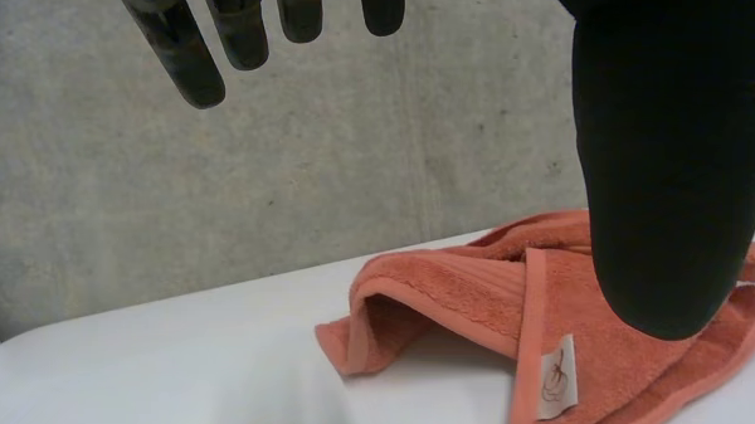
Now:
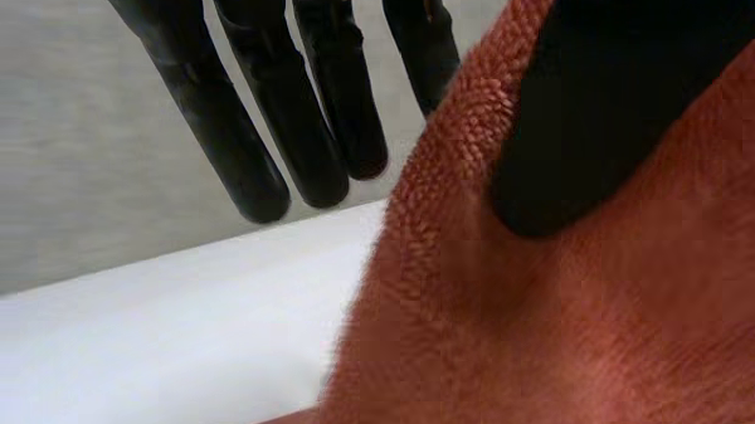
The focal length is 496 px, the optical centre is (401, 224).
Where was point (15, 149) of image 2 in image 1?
[276, 167]
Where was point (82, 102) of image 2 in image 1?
[320, 132]
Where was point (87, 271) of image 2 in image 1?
[315, 260]
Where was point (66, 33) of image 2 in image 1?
[313, 79]
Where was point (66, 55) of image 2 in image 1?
[312, 97]
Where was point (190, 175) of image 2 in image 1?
[393, 188]
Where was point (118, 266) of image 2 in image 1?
[336, 257]
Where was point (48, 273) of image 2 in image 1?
[290, 259]
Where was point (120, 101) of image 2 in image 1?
[346, 130]
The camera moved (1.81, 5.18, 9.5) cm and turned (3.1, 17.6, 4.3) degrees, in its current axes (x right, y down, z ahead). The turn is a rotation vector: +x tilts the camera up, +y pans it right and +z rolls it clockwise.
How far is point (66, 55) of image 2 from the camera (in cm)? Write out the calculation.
Same point in image 1: (312, 97)
Lens distortion: small
Corrected for the turn = (312, 97) rotated by (-3.1, -17.6, -4.3) degrees = (133, 126)
Parallax in y = 126 - 55 = 71 px
Pixels from centre = 126 - 224 = -98 px
Depth = (focal length * move down - pixels from centre * move ahead) / parallax = (496 * 5.18 - (-98) * 9.5) / 71 = (2569.28 - (-931)) / 71 = 3500.28 / 71 = 49.3 cm
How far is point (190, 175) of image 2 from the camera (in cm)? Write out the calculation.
Same point in image 1: (393, 188)
Lens distortion: small
Corrected for the turn = (393, 188) rotated by (-3.1, -17.6, -4.3) degrees = (233, 221)
Parallax in y = 221 - 175 = 46 px
Pixels from centre = 221 - 224 = -3 px
Depth = (focal length * move down - pixels from centre * move ahead) / parallax = (496 * 5.18 - (-3) * 9.5) / 46 = (2569.28 - (-28.5)) / 46 = 2597.78 / 46 = 56.5 cm
